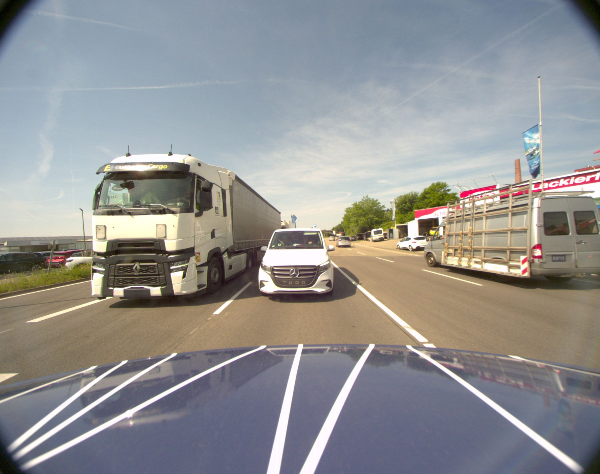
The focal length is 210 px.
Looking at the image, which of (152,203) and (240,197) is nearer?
(152,203)

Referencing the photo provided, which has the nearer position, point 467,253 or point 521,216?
point 521,216

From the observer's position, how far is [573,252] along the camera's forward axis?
4729mm

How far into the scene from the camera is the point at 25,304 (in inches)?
240

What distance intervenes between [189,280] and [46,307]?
175 inches

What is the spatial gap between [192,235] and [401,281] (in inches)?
277

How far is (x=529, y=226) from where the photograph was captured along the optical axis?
5.71m

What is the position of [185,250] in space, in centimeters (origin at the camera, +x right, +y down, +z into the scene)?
(-263, 25, 479)

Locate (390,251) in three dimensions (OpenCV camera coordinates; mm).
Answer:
(9203, 1281, 21629)

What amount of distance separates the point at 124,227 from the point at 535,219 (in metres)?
10.2

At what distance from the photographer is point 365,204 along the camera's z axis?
60330 mm

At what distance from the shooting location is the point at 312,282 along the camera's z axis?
4903 millimetres

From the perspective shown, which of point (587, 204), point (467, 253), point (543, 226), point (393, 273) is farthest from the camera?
point (393, 273)

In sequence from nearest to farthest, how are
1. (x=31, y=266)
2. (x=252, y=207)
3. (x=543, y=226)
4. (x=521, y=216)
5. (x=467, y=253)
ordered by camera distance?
1. (x=543, y=226)
2. (x=521, y=216)
3. (x=467, y=253)
4. (x=252, y=207)
5. (x=31, y=266)

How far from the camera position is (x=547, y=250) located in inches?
202

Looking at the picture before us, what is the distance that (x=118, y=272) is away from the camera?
15.1 ft

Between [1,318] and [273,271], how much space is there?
6.46 meters

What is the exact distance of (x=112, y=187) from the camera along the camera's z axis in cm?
521

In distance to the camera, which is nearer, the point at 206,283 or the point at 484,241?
the point at 206,283

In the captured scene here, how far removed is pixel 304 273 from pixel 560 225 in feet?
20.3

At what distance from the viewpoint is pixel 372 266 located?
11692 millimetres

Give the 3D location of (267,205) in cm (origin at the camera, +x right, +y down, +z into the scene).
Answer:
(-220, -220, 1385)

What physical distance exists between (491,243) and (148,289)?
390 inches
